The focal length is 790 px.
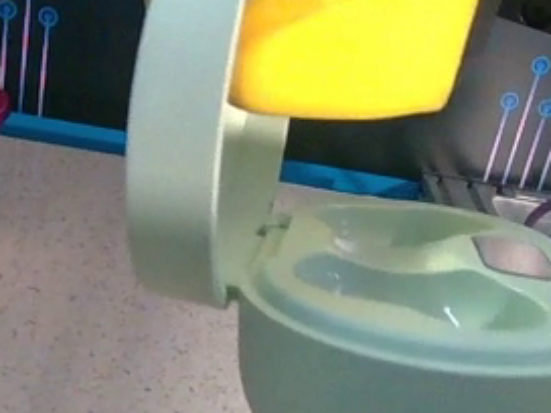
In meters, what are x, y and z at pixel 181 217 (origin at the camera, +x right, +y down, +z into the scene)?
(-0.011, 0.001, 0.093)

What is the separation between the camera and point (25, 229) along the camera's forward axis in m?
0.55

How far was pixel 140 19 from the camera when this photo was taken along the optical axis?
68.6cm

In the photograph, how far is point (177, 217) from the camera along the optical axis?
0.09m

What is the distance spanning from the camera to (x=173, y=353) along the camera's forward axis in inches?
18.56

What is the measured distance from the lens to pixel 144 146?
0.09 m

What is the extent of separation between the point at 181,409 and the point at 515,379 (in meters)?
0.36

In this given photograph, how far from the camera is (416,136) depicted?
2.414 feet

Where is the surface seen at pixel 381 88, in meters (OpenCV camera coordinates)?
(0.014, -0.016, 0.104)

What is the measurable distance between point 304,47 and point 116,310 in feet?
1.38

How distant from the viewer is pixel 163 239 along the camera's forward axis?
0.313 ft

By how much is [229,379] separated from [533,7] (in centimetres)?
34.3

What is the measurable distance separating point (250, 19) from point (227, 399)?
14.87 inches

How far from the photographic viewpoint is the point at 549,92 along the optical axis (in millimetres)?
714

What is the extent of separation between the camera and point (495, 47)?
69.4cm

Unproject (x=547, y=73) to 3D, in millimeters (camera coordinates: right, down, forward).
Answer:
(249, -121, 706)
